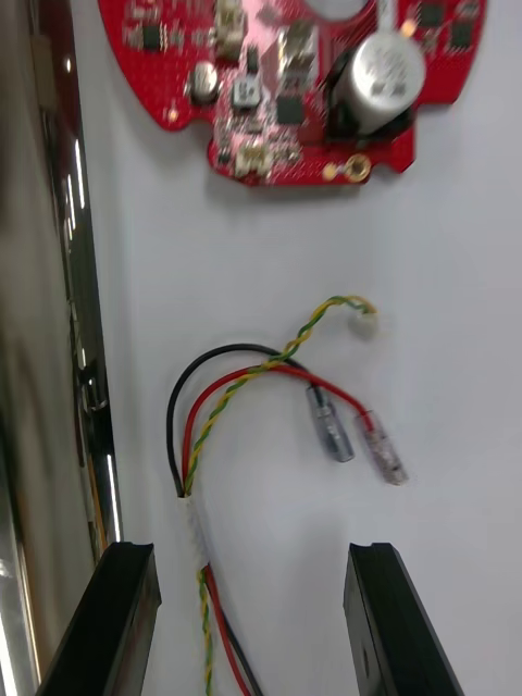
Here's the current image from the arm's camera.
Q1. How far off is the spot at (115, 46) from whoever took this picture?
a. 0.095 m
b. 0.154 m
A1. a. 0.095 m

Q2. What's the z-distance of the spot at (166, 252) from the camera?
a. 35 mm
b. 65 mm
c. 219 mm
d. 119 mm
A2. d. 119 mm

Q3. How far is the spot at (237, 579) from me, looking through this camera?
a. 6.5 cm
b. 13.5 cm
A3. b. 13.5 cm

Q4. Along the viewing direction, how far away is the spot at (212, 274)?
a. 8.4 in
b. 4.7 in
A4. b. 4.7 in

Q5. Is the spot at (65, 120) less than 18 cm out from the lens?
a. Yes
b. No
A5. a. Yes

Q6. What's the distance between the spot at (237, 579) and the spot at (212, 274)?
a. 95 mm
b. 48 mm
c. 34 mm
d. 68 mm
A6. a. 95 mm

